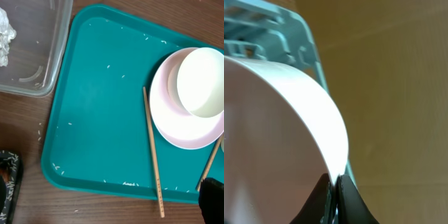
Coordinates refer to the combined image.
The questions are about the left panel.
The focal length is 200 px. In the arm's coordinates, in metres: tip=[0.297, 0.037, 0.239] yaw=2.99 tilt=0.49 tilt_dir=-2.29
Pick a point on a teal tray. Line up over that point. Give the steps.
Teal tray: at (103, 94)
Where the gripper would land: (61, 126)
Gap right in the image: about 0.070 m
Gap up in the image: about 0.054 m
Image right, in the arm's axes = (cos(yaw), sin(yaw)) = (cos(2.99), sin(2.99)) = (-0.989, 0.151)
Image up, in the arm's axes = (-sin(yaw), cos(yaw)) = (-0.151, -0.989)
Move = gap right * image right + gap up * image up = 0.070 * (-0.989, 0.151) + 0.054 * (-0.151, -0.989) = (-0.077, -0.043) m
New position = tip + move = (0.297, 0.037) + (-0.077, -0.043) = (0.220, -0.006) m
Length of the move = sqrt((-0.077)^2 + (-0.043)^2) = 0.088 m
Lined up to begin with (within 0.02 m)? 0.088 >= 0.02, so no
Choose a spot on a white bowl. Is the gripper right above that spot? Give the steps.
White bowl: at (205, 82)
Where the gripper would land: (61, 126)
Gap right in the image: about 0.269 m
Gap up in the image: about 0.082 m
Image right, in the arm's axes = (cos(yaw), sin(yaw)) = (cos(2.99), sin(2.99)) = (-0.989, 0.151)
Image up, in the arm's axes = (-sin(yaw), cos(yaw)) = (-0.151, -0.989)
Move = gap right * image right + gap up * image up = 0.269 * (-0.989, 0.151) + 0.082 * (-0.151, -0.989) = (-0.278, -0.040) m
New position = tip + move = (0.297, 0.037) + (-0.278, -0.040) = (0.019, -0.003) m
Length of the move = sqrt((-0.278)^2 + (-0.040)^2) = 0.281 m
Lined up (within 0.02 m)? 0.281 >= 0.02, so no
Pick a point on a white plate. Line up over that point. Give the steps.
White plate: at (177, 125)
Where the gripper would land: (61, 126)
Gap right in the image: about 0.215 m
Gap up in the image: about -0.002 m
Image right, in the arm's axes = (cos(yaw), sin(yaw)) = (cos(2.99), sin(2.99)) = (-0.989, 0.151)
Image up, in the arm's axes = (-sin(yaw), cos(yaw)) = (-0.151, -0.989)
Move = gap right * image right + gap up * image up = 0.215 * (-0.989, 0.151) + (-0.002) * (-0.151, -0.989) = (-0.212, 0.034) m
New position = tip + move = (0.297, 0.037) + (-0.212, 0.034) = (0.085, 0.071) m
Length of the move = sqrt((-0.212)^2 + 0.034^2) = 0.215 m
Lined up to begin with (within 0.02 m)? 0.215 >= 0.02, so no
